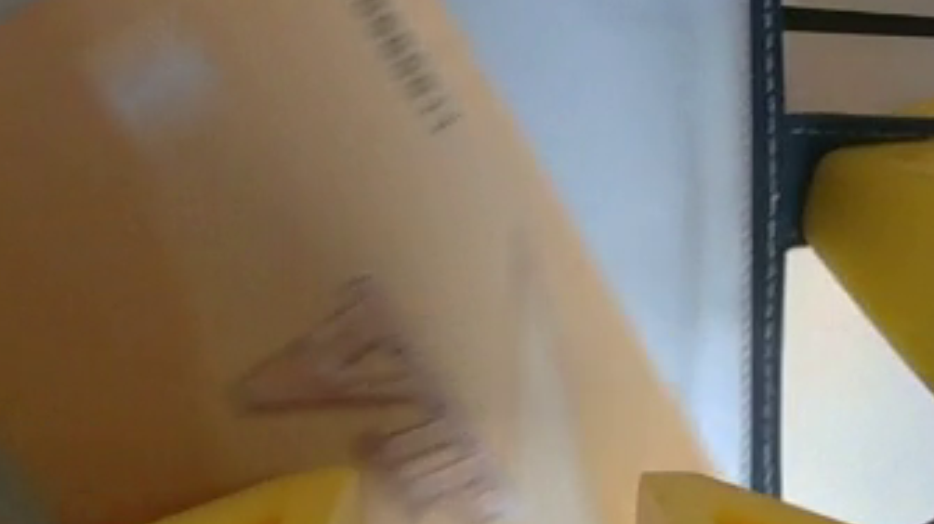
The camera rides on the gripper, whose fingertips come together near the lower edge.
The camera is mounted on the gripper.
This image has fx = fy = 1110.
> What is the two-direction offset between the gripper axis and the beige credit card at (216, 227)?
left: 2.4 cm / up: 2.4 cm
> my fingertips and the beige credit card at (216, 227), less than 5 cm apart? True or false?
true
